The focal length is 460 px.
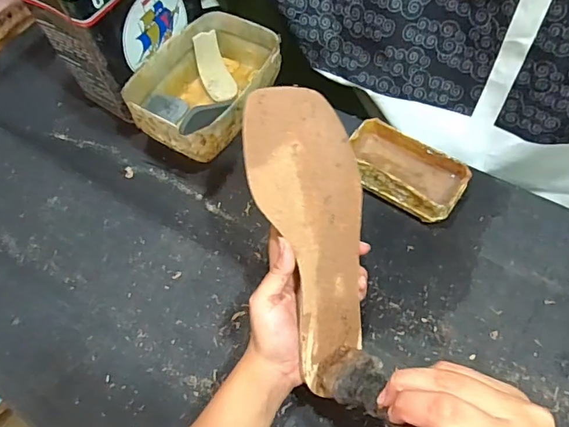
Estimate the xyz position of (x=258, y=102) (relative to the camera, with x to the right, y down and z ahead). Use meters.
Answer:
(-0.021, -0.087, 0.363)

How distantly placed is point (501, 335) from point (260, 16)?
0.665 meters

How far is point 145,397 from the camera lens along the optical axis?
41.2 centimetres

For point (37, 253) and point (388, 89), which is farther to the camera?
point (388, 89)

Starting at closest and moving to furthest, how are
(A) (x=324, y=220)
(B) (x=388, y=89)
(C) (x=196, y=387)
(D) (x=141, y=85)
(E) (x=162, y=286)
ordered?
(A) (x=324, y=220), (C) (x=196, y=387), (E) (x=162, y=286), (D) (x=141, y=85), (B) (x=388, y=89)

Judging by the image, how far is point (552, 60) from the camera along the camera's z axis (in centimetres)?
50.6

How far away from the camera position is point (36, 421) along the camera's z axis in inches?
15.88

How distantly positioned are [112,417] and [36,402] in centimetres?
7.2

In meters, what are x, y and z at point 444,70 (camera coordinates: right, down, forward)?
(0.204, -0.183, 0.597)

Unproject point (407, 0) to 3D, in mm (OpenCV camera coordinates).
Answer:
(149, -258, 563)

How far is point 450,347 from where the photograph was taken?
0.452 m

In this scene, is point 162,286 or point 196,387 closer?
point 196,387

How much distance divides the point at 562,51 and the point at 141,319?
516 mm

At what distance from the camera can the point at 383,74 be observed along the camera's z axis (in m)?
0.607

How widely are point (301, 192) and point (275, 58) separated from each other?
0.812ft

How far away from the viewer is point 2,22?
0.671 meters

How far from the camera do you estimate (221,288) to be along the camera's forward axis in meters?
0.463

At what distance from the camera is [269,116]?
35.7cm

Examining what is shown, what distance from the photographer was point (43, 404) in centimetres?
41.0

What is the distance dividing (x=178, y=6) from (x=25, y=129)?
0.854 feet

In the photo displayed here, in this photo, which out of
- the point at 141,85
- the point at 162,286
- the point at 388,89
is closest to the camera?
the point at 162,286

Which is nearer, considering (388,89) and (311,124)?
(311,124)

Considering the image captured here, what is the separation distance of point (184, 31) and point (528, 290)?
47.9 cm
